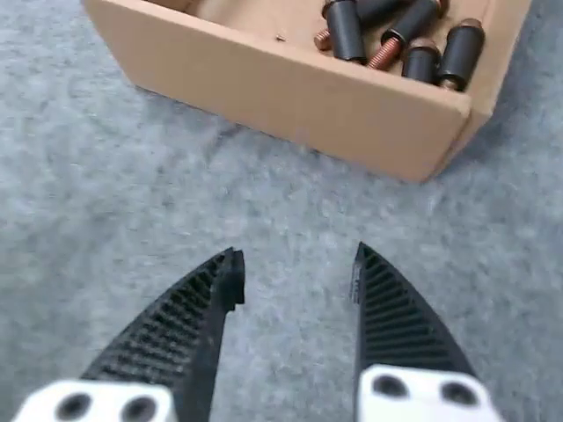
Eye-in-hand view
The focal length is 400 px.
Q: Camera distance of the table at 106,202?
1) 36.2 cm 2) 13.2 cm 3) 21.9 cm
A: 3) 21.9 cm
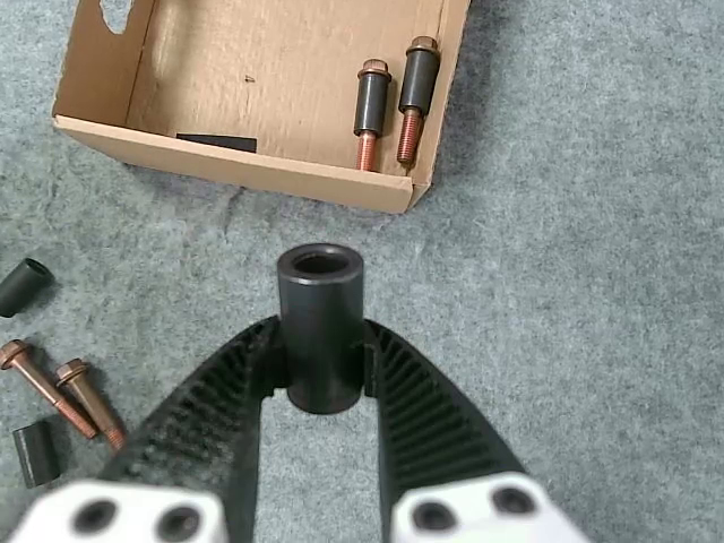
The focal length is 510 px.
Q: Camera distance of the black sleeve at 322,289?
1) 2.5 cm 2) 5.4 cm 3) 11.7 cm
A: 3) 11.7 cm
